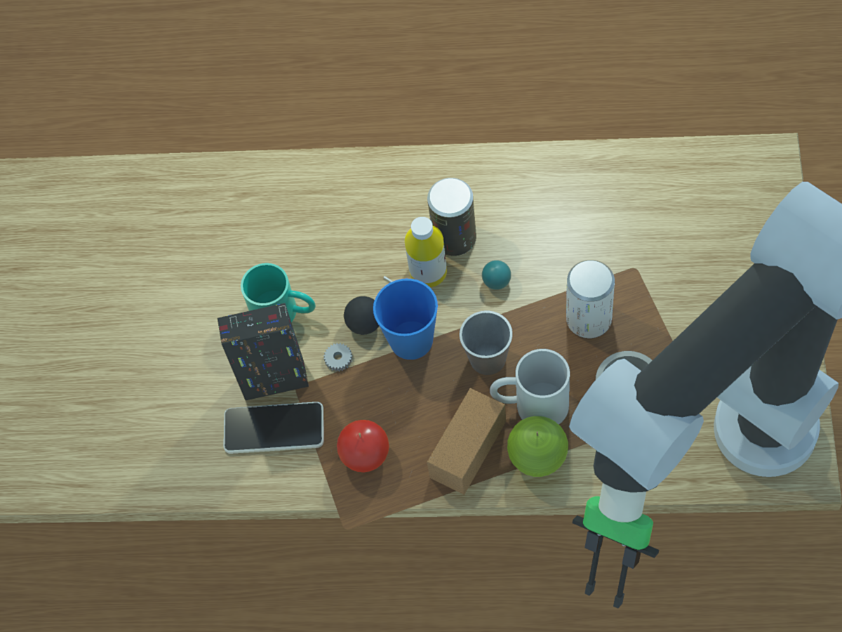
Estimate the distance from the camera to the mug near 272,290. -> 2.33 m
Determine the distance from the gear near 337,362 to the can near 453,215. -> 0.27 m
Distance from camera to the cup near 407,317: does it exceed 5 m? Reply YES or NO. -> NO
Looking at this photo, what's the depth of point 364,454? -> 2.14 m
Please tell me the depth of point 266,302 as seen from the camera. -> 2.32 m
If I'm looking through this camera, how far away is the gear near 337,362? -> 2.26 m
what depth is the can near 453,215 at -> 2.23 m
